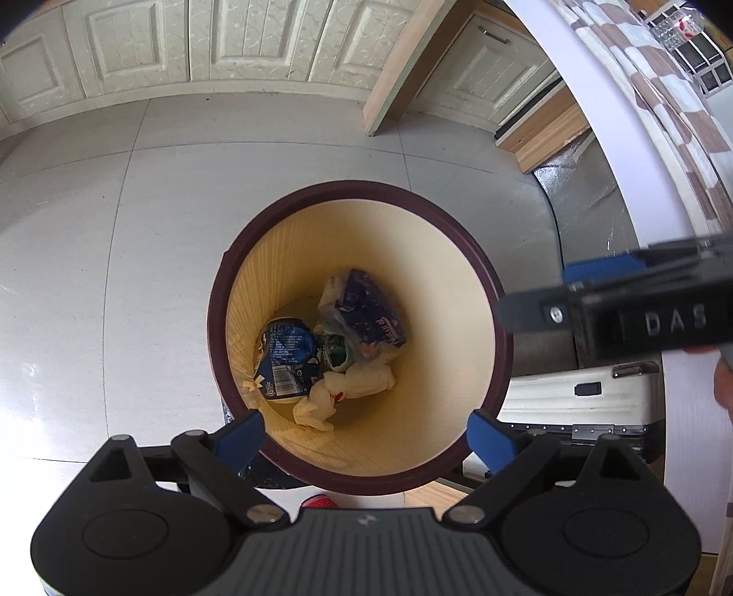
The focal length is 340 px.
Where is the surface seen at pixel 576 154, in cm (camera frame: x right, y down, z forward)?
(70.4, -60.2, 86.4)

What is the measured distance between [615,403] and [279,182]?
2.747ft

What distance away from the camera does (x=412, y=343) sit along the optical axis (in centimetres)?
42.3

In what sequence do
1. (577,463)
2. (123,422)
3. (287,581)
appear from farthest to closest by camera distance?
(123,422), (577,463), (287,581)

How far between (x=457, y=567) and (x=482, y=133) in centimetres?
134.1

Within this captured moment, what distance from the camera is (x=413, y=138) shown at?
936 millimetres

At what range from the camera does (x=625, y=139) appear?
0.201 metres

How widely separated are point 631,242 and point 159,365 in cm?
125.8

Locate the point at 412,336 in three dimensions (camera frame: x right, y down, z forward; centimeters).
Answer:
(5.9, 0.2, 42.1)

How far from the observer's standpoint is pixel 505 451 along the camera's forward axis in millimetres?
107

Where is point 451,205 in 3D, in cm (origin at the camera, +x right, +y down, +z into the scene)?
(25.2, -38.0, 93.2)

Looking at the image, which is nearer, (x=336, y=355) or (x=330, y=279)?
(x=330, y=279)

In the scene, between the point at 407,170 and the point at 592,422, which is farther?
the point at 407,170

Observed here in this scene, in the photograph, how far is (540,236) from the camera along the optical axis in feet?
3.429

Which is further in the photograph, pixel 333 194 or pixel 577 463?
pixel 333 194

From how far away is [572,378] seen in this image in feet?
1.458

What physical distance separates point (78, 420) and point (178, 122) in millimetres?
804

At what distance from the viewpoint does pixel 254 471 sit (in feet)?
1.455

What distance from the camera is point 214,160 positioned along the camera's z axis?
730 millimetres

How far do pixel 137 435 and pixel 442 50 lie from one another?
1172 millimetres

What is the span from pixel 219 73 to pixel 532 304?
1019mm

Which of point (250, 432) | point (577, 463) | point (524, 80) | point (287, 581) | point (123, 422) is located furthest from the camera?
point (524, 80)

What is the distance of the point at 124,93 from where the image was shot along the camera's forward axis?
0.616 meters
